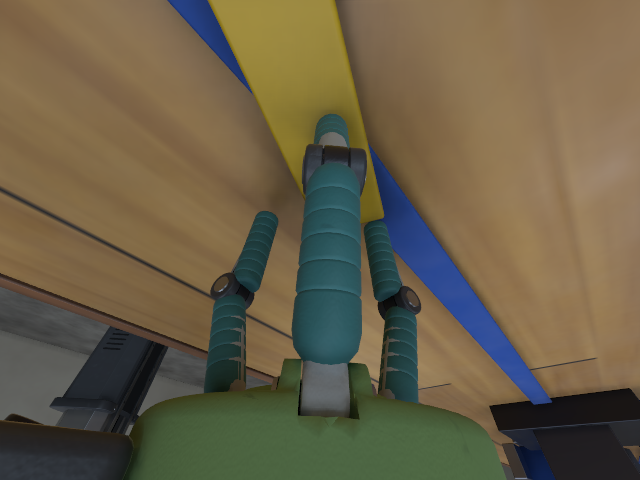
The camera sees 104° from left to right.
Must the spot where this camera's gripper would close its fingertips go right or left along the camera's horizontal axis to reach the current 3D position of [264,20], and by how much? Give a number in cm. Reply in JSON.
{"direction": "left", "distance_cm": 2.1}

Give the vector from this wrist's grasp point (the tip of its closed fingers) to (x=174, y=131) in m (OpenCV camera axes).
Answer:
(-0.078, -0.040, 0.000)

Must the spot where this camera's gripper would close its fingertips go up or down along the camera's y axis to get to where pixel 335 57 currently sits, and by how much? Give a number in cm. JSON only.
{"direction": "up", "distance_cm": 5.1}

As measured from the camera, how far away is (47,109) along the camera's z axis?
0.408ft

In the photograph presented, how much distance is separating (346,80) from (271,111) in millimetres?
33

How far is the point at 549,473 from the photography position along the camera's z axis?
0.553 metres

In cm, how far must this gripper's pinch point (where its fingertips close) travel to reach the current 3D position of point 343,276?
8.6

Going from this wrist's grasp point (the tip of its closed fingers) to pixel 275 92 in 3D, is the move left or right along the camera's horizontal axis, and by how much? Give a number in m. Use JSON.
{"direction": "left", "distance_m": 0.020}

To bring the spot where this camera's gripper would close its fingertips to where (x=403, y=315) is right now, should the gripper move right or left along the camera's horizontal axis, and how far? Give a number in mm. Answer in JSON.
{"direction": "right", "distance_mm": 35}

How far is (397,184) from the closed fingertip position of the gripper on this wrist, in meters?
0.046

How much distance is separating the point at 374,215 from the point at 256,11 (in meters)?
0.101

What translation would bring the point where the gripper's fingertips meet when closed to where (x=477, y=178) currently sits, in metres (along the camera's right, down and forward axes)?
(0.089, -0.019, 0.013)

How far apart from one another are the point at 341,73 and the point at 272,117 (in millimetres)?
33

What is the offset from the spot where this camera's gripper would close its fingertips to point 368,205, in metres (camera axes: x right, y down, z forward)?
(0.025, -0.003, 0.007)

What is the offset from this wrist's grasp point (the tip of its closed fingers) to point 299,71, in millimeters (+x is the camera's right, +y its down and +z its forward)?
(-10, -48, -35)

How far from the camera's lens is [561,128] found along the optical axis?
123mm

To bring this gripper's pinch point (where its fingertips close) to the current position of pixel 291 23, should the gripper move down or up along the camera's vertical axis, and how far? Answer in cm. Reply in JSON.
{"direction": "up", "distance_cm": 5.8}

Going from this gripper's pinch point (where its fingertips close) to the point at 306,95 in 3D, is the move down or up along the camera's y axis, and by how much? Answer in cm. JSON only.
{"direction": "up", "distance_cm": 4.2}

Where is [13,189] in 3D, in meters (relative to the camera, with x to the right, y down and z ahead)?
(-0.196, -0.032, 0.159)

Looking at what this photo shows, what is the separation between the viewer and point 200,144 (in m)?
0.135
